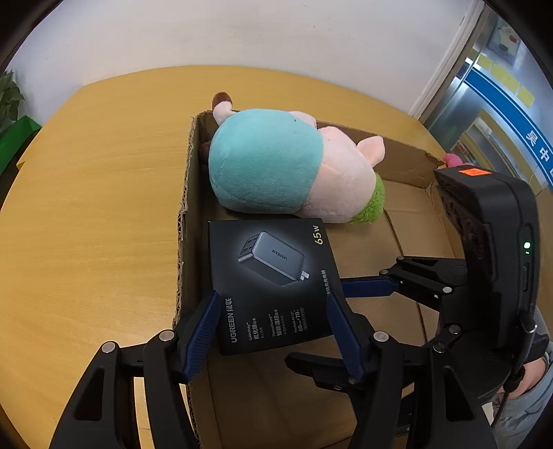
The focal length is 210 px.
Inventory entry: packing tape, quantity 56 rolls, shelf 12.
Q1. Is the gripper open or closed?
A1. The gripper is open.

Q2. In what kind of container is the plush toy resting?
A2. Box

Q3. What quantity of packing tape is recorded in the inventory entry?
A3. The recorded quantity of packing tape is 56 rolls.

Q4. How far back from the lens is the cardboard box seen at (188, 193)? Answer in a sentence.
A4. The cardboard box seen at (188, 193) lies at roughly 141 mm from the camera.

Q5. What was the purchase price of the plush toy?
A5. The purchase price of the plush toy cannot be determined from the photo.

